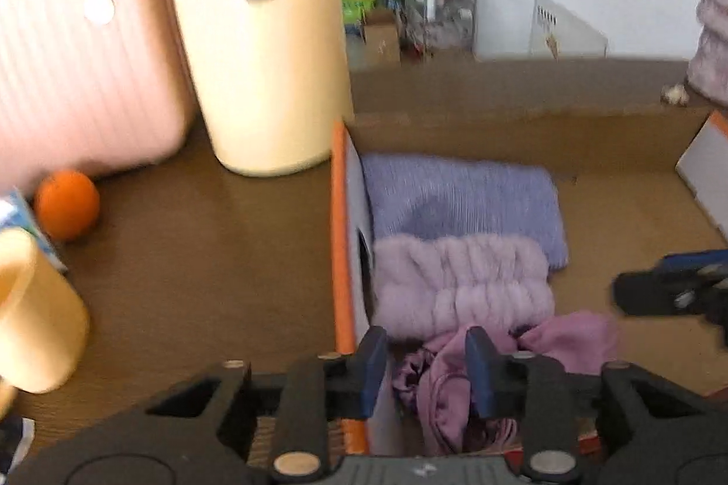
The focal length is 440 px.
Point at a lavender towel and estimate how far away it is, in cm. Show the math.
Position in the image: (483, 280)
Endpoints: (373, 288), (549, 288)
Apparent size = 549 - 373 = 176 px
Physical size ≈ 9.7 cm
Distance from the camera = focal length · physical size / apparent size = 440 · 9.7 / 176 = 24.2 cm
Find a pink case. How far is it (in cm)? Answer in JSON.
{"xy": [77, 71], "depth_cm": 26.8}
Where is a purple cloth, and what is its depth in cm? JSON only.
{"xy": [431, 383], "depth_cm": 17.9}
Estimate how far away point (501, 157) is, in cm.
33.6
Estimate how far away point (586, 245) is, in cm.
31.1
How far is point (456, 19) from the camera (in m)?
1.91
